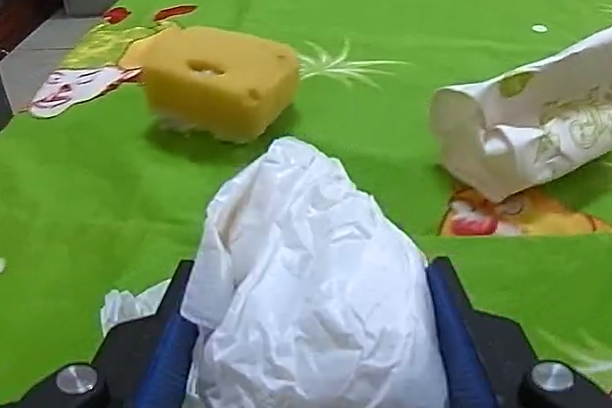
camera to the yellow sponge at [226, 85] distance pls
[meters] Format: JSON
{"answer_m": 0.231}

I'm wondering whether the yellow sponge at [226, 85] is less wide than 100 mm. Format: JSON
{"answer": true}

